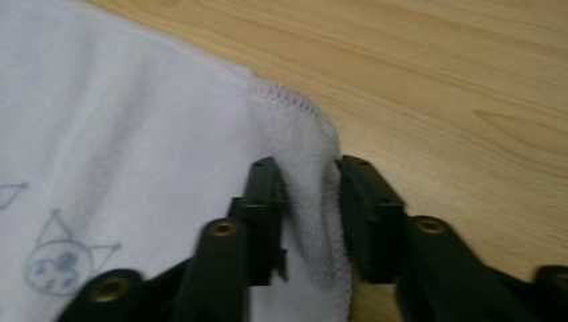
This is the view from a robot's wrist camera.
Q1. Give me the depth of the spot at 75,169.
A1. 10.4 cm

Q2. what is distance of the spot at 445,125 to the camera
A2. 12.6 cm

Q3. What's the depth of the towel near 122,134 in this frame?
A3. 11.2 cm

